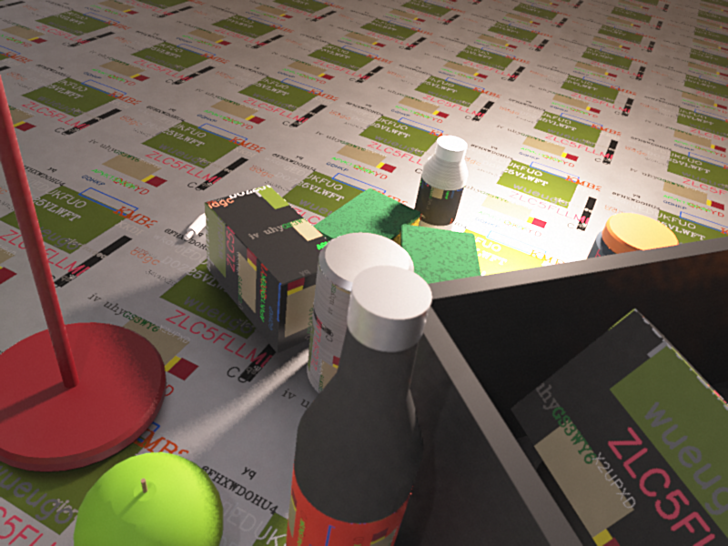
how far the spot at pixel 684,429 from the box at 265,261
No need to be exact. 304 millimeters
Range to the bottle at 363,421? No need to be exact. 250 millimeters
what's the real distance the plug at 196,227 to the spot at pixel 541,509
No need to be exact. 457 millimeters
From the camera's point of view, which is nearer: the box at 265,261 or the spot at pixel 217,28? the box at 265,261
